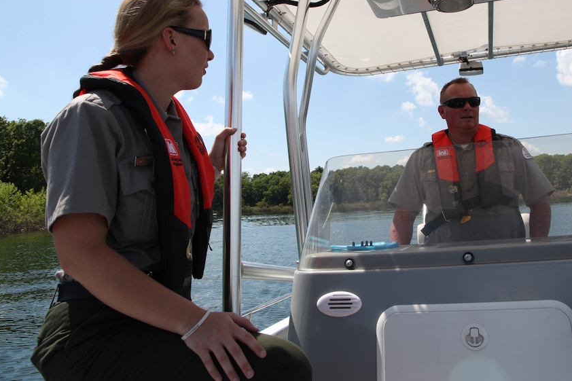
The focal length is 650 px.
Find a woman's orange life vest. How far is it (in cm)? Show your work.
Position in the image: (169, 180)
Edge pixels: (128, 67), (199, 277)
Span in pixels = sqrt((199 - 128)^2 + (277 - 67)^2) = 222 px
Real span ≈ 55.2 cm
Depth = focal length * real span / span in pixels = 650 * 55.2 / 222 = 161.6 cm
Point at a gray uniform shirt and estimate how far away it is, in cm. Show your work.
Position in the image: (109, 171)
Edge pixels: (70, 102), (157, 264)
Span in pixels = sqrt((157 - 70)^2 + (264 - 102)^2) = 184 px
Real span ≈ 42.7 cm
Depth = focal length * real span / span in pixels = 650 * 42.7 / 184 = 150.8 cm
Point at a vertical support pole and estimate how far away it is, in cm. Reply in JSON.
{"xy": [234, 122], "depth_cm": 211.7}
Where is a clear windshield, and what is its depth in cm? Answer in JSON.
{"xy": [480, 197], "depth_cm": 211.5}
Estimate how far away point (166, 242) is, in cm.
158.4
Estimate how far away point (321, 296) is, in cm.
194.5
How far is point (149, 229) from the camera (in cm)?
158.8
